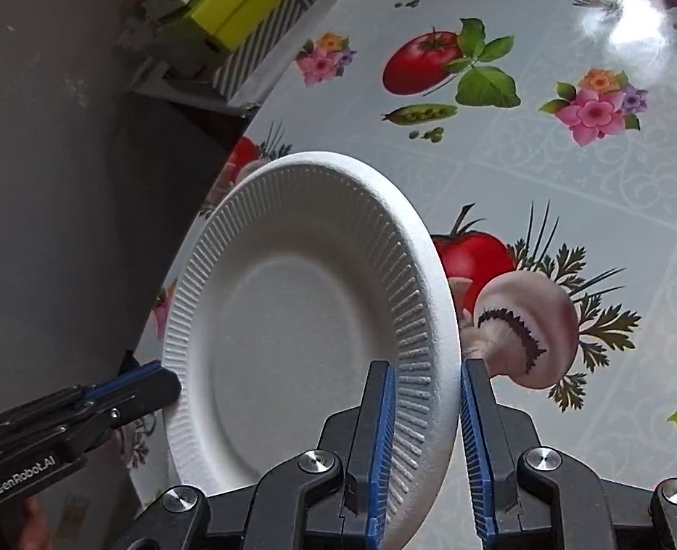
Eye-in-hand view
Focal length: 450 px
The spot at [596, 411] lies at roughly 150 mm from the camera.
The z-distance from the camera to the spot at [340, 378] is 156 mm.
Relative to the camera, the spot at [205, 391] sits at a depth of 209 mm.
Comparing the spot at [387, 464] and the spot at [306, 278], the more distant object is the spot at [306, 278].
